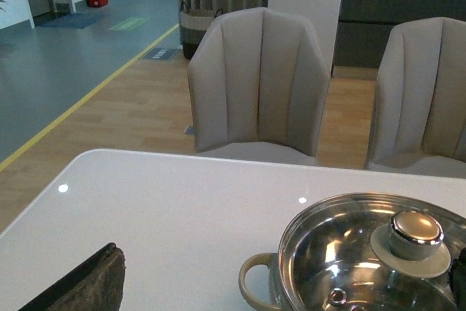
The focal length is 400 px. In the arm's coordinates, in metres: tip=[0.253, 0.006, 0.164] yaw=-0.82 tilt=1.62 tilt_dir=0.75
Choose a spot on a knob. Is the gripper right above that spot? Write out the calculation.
Knob: pixel (417, 234)
Going straight down, the gripper lands: below the picture
Error right in the picture ≈ 0.140 m
Error up in the picture ≈ 0.199 m
Picture right, in the arm's axes = (cos(yaw), sin(yaw)) = (cos(-0.82), sin(-0.82)) = (0.682, -0.731)
Picture up, in the arm's axes = (-sin(yaw), cos(yaw)) = (0.731, 0.682)
Move = error right * picture right + error up * picture up = 0.140 * (0.682, -0.731) + 0.199 * (0.731, 0.682) = (0.241, 0.033) m
Target = tip + move = (0.253, 0.006) + (0.241, 0.033) = (0.494, 0.039) m
Length of the move = sqrt(0.241^2 + 0.033^2) = 0.243 m
Lined up (within 0.02 m)? 0.243 >= 0.02, so no
